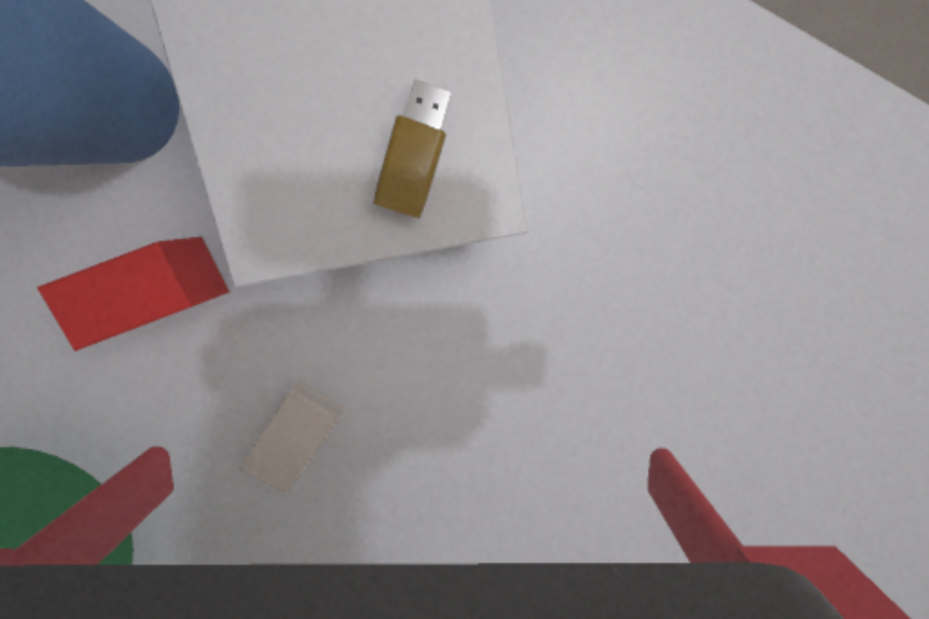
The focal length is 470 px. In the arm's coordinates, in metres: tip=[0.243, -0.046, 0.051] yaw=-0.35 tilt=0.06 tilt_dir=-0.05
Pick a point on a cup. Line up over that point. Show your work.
Cup: at (17, 58)
Going straight down, the gripper lands at: (433, 328)
Gap right in the picture ≈ -0.100 m
Gap up in the picture ≈ 0.092 m
Picture right, in the arm's axes = (cos(yaw), sin(yaw)) = (cos(-0.35), sin(-0.35)) = (0.939, -0.343)
Picture up, in the arm's axes = (-sin(yaw), cos(yaw)) = (0.343, 0.939)
Move = gap right · picture right + gap up · picture up = -0.100 · (0.939, -0.343) + 0.092 · (0.343, 0.939) = (-0.062, 0.121) m
Goal = tip + move = (0.243, -0.046) + (-0.062, 0.121) = (0.181, 0.075) m
Length of the move = √((-0.062)² + 0.121²) = 0.136 m
Already lined up (within 0.02 m)? 0.136 ≥ 0.02, so no
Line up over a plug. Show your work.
Plug: at (413, 151)
Going straight down, the gripper lands at: (433, 328)
Gap right in the picture ≈ -0.004 m
Gap up in the picture ≈ 0.075 m
Picture right, in the arm's axes = (cos(yaw), sin(yaw)) = (cos(-0.35), sin(-0.35)) = (0.939, -0.343)
Picture up, in the arm's axes = (-sin(yaw), cos(yaw)) = (0.343, 0.939)
Move = gap right · picture right + gap up · picture up = -0.004 · (0.939, -0.343) + 0.075 · (0.343, 0.939) = (0.022, 0.072) m
Goal = tip + move = (0.243, -0.046) + (0.022, 0.072) = (0.265, 0.026) m
Length of the move = √(0.022² + 0.072²) = 0.075 m
Already lined up (within 0.02 m)? 0.075 ≥ 0.02, so no
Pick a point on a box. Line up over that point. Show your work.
Box: at (330, 104)
Going straight down, the gripper lands at: (433, 328)
Gap right in the picture ≈ -0.031 m
Gap up in the picture ≈ 0.090 m
Picture right, in the arm's axes = (cos(yaw), sin(yaw)) = (cos(-0.35), sin(-0.35)) = (0.939, -0.343)
Picture up, in the arm's axes = (-sin(yaw), cos(yaw)) = (0.343, 0.939)
Move = gap right · picture right + gap up · picture up = -0.031 · (0.939, -0.343) + 0.090 · (0.343, 0.939) = (0.002, 0.095) m
Goal = tip + move = (0.243, -0.046) + (0.002, 0.095) = (0.245, 0.049) m
Length of the move = √(0.002² + 0.095²) = 0.095 m
Already lined up (within 0.02 m)? 0.095 ≥ 0.02, so no
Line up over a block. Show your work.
Block: at (133, 290)
Going straight down, the gripper lands at: (433, 328)
Gap right in the picture ≈ -0.113 m
Gap up in the picture ≈ 0.025 m
Picture right, in the arm's axes = (cos(yaw), sin(yaw)) = (cos(-0.35), sin(-0.35)) = (0.939, -0.343)
Picture up, in the arm's axes = (-sin(yaw), cos(yaw)) = (0.343, 0.939)
Move = gap right · picture right + gap up · picture up = -0.113 · (0.939, -0.343) + 0.025 · (0.343, 0.939) = (-0.098, 0.062) m
Goal = tip + move = (0.243, -0.046) + (-0.098, 0.062) = (0.145, 0.016) m
Length of the move = √((-0.098)² + 0.062²) = 0.116 m
Already lined up (within 0.02 m)? 0.116 ≥ 0.02, so no
